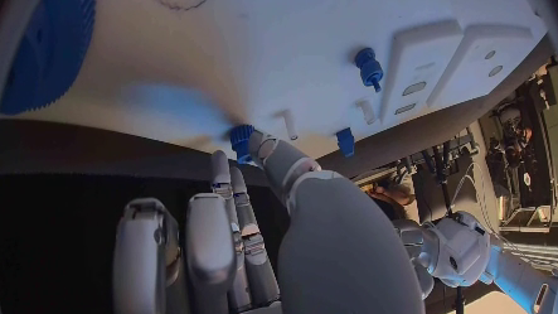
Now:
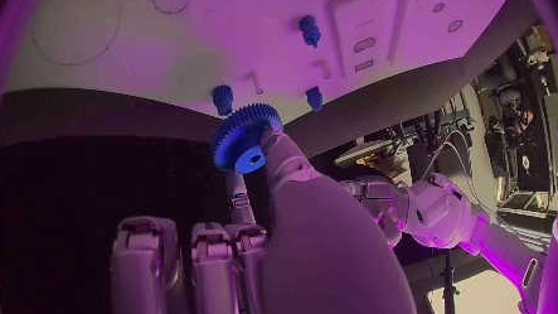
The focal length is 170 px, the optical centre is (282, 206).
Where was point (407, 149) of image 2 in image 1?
[412, 176]
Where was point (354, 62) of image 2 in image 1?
[398, 105]
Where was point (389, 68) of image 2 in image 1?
[424, 110]
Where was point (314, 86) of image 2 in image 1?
[346, 127]
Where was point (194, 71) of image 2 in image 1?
[211, 104]
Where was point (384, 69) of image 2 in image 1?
[419, 111]
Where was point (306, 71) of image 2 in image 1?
[347, 113]
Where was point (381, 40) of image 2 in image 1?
[430, 85]
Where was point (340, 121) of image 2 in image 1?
[359, 158]
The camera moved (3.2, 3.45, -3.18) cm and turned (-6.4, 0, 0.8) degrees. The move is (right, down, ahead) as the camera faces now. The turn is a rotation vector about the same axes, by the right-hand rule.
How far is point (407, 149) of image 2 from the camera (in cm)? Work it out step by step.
In image 1: (412, 176)
Lens distortion: too large to triangulate
Depth ≈ 113.9 cm
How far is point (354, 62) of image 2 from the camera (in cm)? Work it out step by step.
In image 1: (398, 105)
Lens distortion: too large to triangulate
Depth ≈ 15.8 cm
